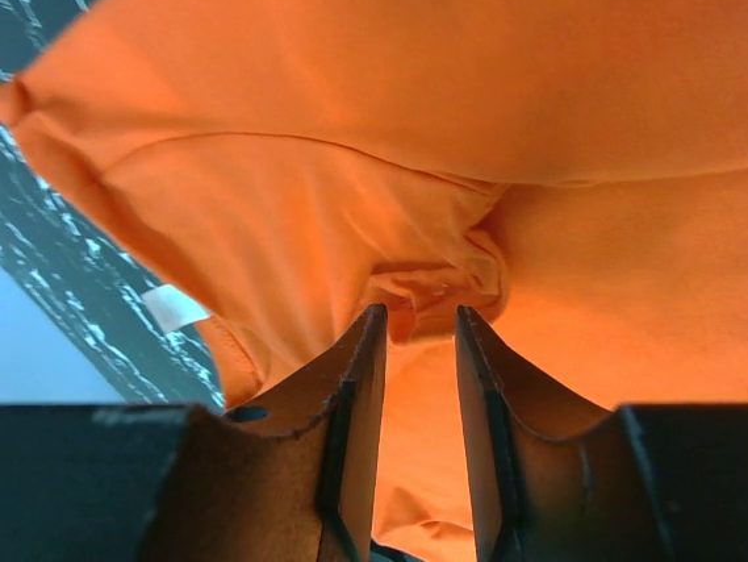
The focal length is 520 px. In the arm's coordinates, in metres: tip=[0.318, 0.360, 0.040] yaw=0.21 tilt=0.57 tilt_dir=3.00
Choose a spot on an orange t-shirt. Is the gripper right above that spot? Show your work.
Orange t-shirt: at (571, 134)
Going straight down, the gripper lands at: (453, 278)
Gap right in the picture ≈ 0.028 m
Gap up in the picture ≈ 0.054 m
Picture right, in the arm's axes = (cos(yaw), sin(yaw)) = (cos(0.21), sin(0.21)) = (0.978, 0.208)
Picture up, in the arm's axes = (-sin(yaw), cos(yaw)) = (-0.208, 0.978)
Move = gap right · picture right + gap up · picture up = 0.028 · (0.978, 0.208) + 0.054 · (-0.208, 0.978) = (0.016, 0.059) m
Goal = tip + move = (0.318, 0.360) + (0.016, 0.059) = (0.334, 0.419) m
Length of the move = √(0.016² + 0.059²) = 0.061 m
Lined up (within 0.02 m)? 0.061 ≥ 0.02, so no
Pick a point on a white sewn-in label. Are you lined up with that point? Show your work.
White sewn-in label: at (171, 306)
Going straight down, the gripper lands at: (453, 278)
Gap right in the picture ≈ -0.162 m
Gap up in the picture ≈ -0.085 m
Picture right, in the arm's axes = (cos(yaw), sin(yaw)) = (cos(0.21), sin(0.21)) = (0.978, 0.208)
Picture up, in the arm's axes = (-sin(yaw), cos(yaw)) = (-0.208, 0.978)
Move = gap right · picture right + gap up · picture up = -0.162 · (0.978, 0.208) + (-0.085) · (-0.208, 0.978) = (-0.141, -0.117) m
Goal = tip + move = (0.318, 0.360) + (-0.141, -0.117) = (0.177, 0.243) m
Length of the move = √((-0.141)² + (-0.117)²) = 0.183 m
Lined up (within 0.02 m)? 0.183 ≥ 0.02, so no
